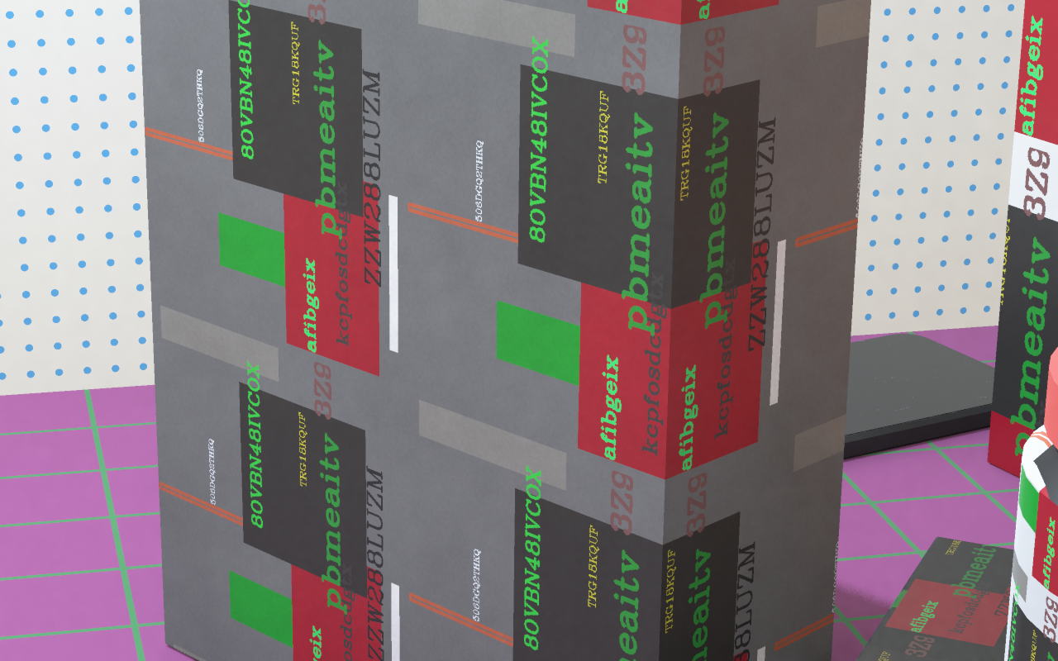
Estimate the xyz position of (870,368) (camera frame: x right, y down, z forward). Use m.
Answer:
(0.118, 0.013, 0.809)

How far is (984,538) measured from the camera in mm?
694

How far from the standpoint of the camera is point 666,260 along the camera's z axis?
46.4cm

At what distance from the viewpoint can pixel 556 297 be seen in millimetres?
488

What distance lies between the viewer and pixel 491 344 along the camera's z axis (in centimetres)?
50.5

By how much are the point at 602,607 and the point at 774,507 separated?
4.4 cm

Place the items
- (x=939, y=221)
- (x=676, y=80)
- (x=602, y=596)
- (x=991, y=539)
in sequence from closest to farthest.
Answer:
(x=676, y=80) < (x=602, y=596) < (x=991, y=539) < (x=939, y=221)

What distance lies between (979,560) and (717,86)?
0.179 metres

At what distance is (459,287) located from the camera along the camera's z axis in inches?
20.00

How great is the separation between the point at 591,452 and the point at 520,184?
0.058 meters

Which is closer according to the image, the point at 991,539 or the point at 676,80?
the point at 676,80

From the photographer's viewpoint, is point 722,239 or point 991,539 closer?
point 722,239

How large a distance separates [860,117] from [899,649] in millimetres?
125

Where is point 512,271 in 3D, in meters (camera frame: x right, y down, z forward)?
(-0.004, -0.012, 0.495)

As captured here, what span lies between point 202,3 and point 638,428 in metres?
0.153

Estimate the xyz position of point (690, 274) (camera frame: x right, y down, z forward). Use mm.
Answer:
(32, -11, 468)

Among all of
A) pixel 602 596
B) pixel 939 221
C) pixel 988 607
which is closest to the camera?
pixel 602 596

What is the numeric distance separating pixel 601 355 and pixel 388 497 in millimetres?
82

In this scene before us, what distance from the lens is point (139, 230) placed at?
1.116 m

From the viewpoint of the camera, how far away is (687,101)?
454 millimetres

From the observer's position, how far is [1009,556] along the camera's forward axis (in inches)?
23.10

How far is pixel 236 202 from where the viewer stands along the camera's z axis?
0.556m

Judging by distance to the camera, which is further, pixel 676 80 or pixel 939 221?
pixel 939 221
